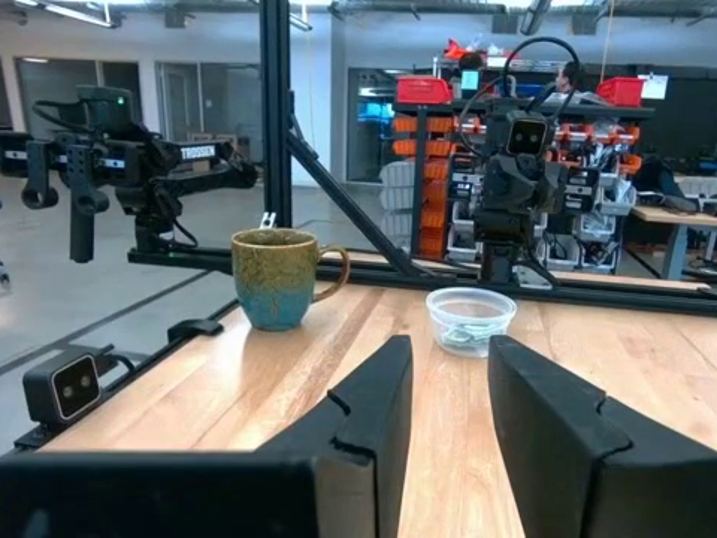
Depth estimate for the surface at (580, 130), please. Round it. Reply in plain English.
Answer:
The camera is separated from the surface at (580, 130) by 197 centimeters.
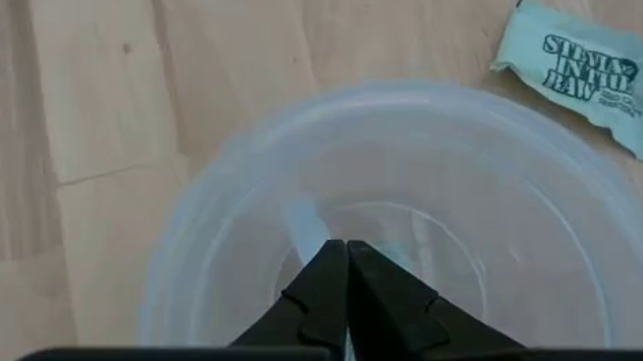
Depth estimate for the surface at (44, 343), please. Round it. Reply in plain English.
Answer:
The camera is separated from the surface at (44, 343) by 14 centimeters.
